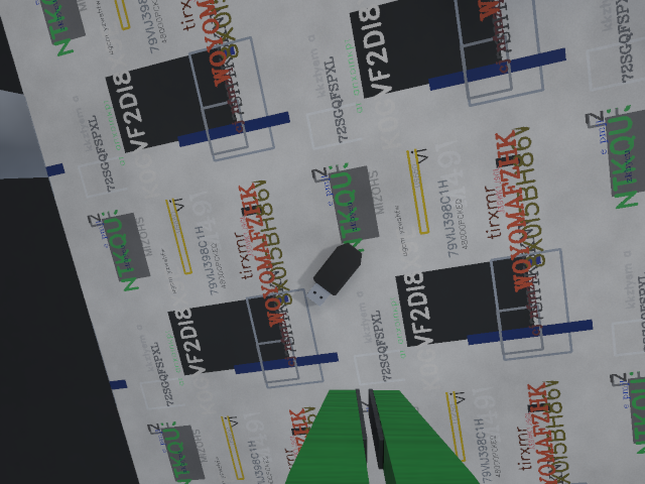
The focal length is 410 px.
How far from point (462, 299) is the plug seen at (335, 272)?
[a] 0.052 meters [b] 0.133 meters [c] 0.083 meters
c

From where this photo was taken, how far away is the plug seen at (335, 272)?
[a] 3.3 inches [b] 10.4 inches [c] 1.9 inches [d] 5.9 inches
b

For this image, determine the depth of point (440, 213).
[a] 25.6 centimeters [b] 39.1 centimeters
a

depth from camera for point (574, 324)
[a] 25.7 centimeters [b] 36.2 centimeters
a

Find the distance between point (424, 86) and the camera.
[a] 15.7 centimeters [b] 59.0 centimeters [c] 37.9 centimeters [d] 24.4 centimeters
d

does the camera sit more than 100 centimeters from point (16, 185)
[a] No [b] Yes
b

